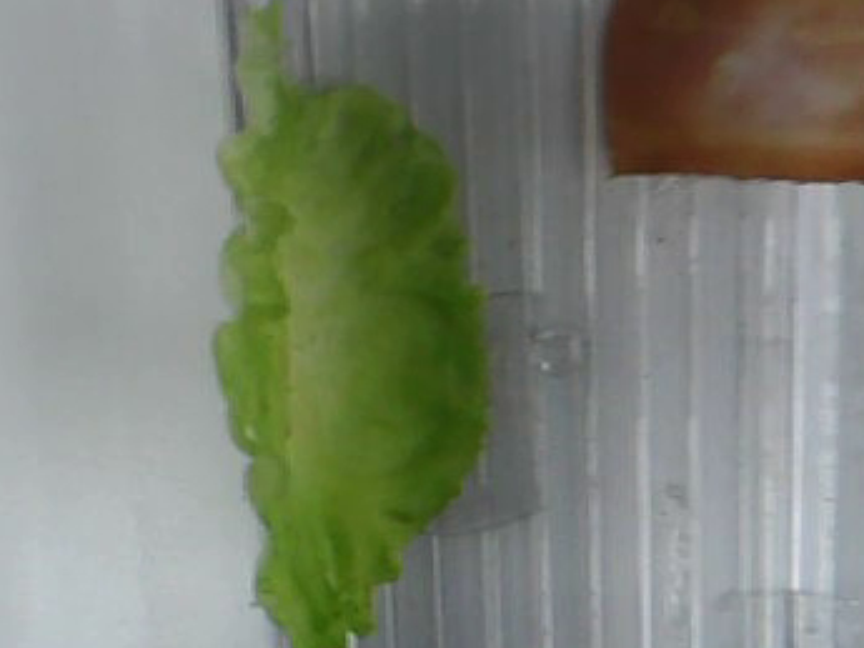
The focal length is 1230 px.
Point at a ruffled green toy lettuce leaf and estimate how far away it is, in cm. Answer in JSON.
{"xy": [351, 354], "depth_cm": 25.1}
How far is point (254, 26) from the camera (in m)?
0.251
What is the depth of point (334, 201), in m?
0.250
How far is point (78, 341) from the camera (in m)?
0.261
